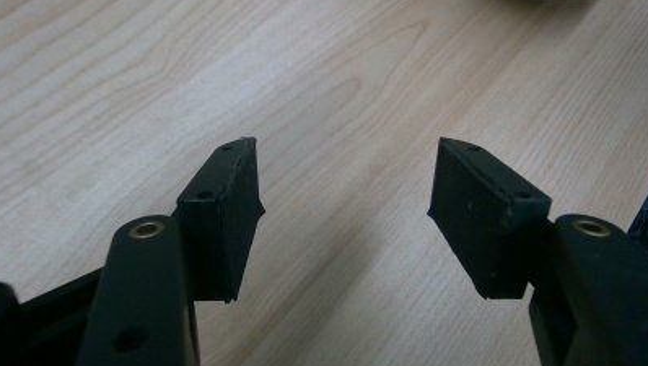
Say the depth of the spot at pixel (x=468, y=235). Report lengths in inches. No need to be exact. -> 4 in
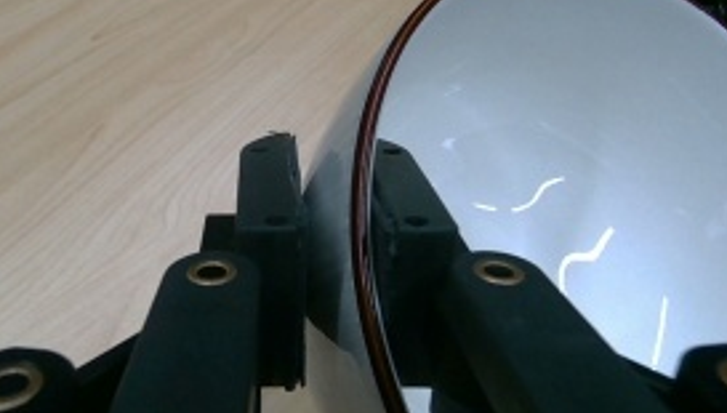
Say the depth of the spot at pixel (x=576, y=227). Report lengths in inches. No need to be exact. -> 7 in
